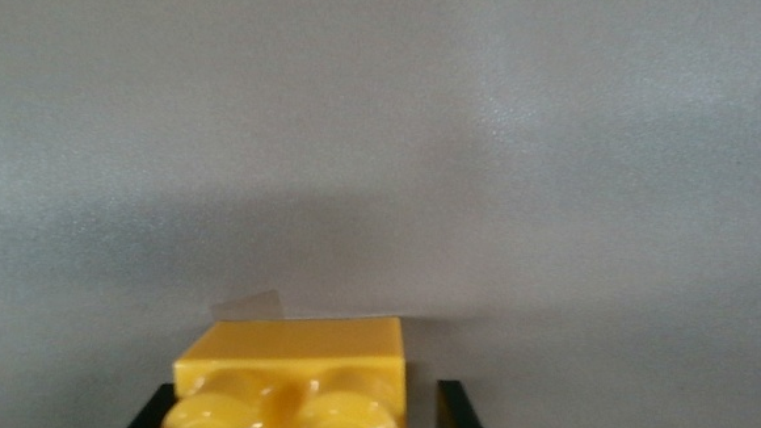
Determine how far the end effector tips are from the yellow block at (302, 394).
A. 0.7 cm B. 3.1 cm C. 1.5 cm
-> B.
